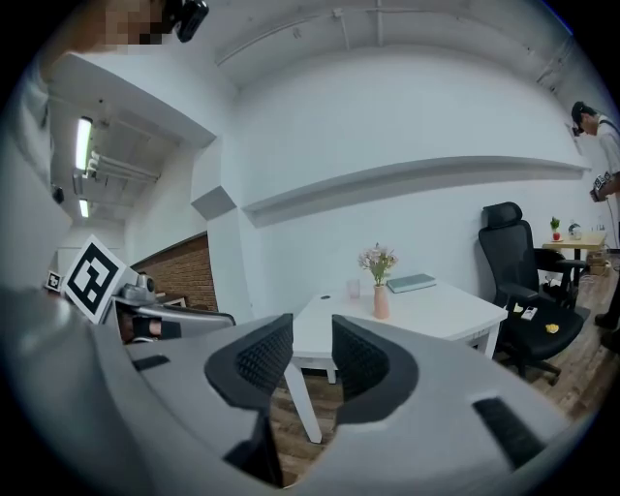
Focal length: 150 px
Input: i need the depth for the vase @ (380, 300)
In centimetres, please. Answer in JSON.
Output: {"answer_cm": 50.4}
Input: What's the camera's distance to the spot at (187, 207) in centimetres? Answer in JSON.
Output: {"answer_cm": 137.3}
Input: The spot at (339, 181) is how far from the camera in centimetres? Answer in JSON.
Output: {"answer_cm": 92.1}
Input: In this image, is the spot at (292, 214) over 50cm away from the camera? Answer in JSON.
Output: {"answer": true}
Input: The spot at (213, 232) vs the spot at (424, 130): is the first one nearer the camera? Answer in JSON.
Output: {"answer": false}
